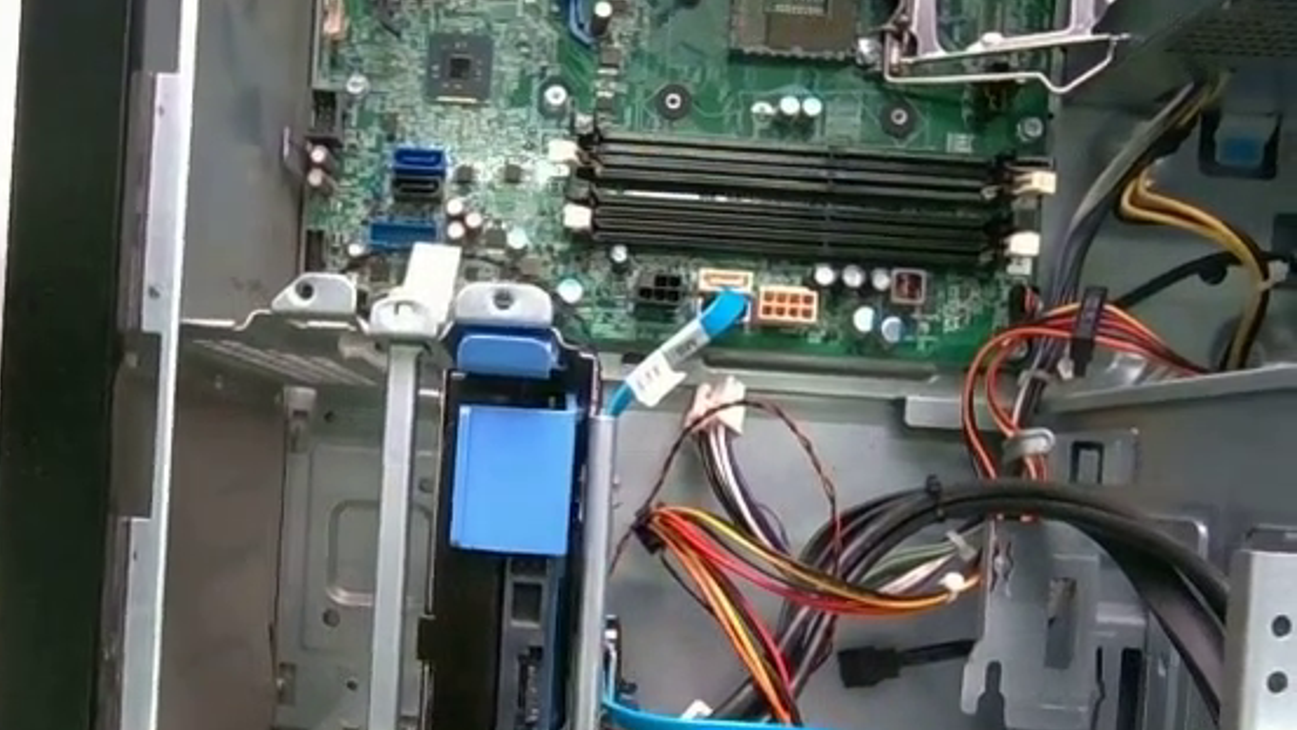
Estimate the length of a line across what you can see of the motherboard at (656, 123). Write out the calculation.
Physical size ≈ 24.5 cm
Edges: (312, 109), (1048, 139)
Size in pixels = √((1048 − 312)² + (139 − 109)²) = 737 px
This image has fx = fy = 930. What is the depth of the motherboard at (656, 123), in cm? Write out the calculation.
Depth = focal length × physical size / size in pixels = 930 × 24.5 / 737 = 30.9 cm
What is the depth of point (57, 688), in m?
0.154
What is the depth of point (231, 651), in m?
0.267
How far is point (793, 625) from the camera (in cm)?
26.2
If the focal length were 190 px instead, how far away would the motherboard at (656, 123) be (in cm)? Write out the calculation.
Depth = focal length × physical size / size in pixels = 190 × 24.5 / 737 = 6.3 cm
